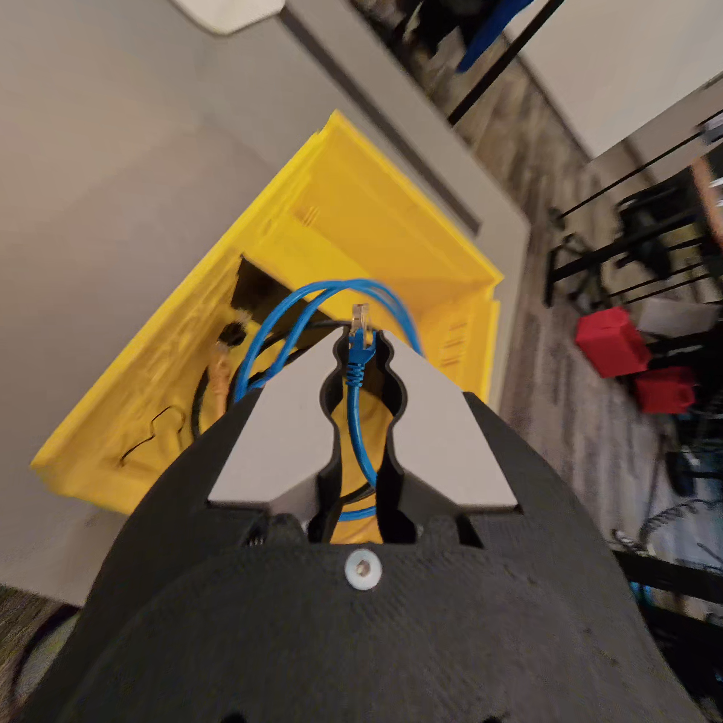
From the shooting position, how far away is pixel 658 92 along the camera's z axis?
3071 millimetres

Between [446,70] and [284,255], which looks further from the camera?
[446,70]

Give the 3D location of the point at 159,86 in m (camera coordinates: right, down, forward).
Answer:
(-0.183, -0.249, 0.275)

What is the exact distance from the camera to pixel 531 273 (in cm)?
214.1

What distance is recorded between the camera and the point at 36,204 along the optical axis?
0.205m

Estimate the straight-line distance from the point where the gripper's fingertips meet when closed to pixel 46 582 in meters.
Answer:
0.219

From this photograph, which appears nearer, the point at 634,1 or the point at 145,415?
the point at 145,415

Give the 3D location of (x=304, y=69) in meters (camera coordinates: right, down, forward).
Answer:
(-0.073, -0.372, 0.386)

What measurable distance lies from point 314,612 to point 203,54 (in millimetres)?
465

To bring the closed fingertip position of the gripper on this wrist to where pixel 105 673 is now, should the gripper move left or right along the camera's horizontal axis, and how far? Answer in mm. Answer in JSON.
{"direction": "left", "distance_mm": 34}

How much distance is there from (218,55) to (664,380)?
3356 millimetres

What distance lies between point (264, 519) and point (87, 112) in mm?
346

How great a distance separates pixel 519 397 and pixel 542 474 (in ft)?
5.922

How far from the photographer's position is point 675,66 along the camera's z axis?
9.512ft

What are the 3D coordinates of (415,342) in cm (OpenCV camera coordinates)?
(4.2, -1.5, 23.6)

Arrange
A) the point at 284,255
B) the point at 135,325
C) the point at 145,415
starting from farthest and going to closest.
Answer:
the point at 284,255
the point at 135,325
the point at 145,415

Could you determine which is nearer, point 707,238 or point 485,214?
point 485,214

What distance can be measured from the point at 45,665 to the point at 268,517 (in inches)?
30.94

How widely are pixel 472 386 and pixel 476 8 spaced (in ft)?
6.243

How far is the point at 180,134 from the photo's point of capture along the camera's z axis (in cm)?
27.4

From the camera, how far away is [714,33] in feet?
8.778

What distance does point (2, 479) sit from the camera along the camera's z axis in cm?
16.6

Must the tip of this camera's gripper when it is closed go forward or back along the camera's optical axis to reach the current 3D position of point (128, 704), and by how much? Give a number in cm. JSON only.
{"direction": "back", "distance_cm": 11.5}

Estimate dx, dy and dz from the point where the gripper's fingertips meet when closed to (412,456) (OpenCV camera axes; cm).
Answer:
(1.2, 3.8, -7.9)

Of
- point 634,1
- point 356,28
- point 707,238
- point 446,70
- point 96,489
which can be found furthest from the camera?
point 634,1

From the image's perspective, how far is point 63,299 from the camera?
20.0 centimetres

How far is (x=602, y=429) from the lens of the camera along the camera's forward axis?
6.925ft
